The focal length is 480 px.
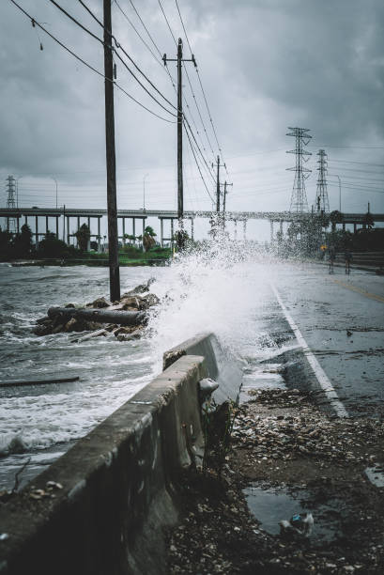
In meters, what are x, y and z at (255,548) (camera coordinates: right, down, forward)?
(0.37, 1.50, 2.78)

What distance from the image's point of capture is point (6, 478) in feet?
12.6

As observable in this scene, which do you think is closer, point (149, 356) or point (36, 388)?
point (36, 388)

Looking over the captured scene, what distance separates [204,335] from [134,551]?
13.7ft

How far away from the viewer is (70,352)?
10344mm

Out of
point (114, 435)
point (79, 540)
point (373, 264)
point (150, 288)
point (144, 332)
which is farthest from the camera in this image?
point (373, 264)

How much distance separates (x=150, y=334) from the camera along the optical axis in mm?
12062

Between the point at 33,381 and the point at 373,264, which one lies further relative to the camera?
the point at 373,264

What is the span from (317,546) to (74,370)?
6.25 meters

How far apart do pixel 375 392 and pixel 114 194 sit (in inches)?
467

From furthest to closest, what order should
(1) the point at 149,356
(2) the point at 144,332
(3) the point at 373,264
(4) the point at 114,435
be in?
1. (3) the point at 373,264
2. (2) the point at 144,332
3. (1) the point at 149,356
4. (4) the point at 114,435

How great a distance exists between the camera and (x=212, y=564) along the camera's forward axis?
101 inches

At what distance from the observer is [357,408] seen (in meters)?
5.33

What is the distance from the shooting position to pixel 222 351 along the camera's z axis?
7.15 m

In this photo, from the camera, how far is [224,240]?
49688 millimetres

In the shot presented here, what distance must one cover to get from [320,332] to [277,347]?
5.82ft

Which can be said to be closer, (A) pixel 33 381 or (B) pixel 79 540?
(B) pixel 79 540

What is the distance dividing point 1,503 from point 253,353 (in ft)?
23.9

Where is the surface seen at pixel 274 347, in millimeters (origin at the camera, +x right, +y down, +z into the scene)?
(1600, 1154, 9367)

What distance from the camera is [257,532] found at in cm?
300

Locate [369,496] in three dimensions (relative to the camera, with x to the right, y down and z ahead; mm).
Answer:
(1246, 1467, 3398)

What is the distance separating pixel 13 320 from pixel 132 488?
14890 mm

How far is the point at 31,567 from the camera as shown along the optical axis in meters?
1.58
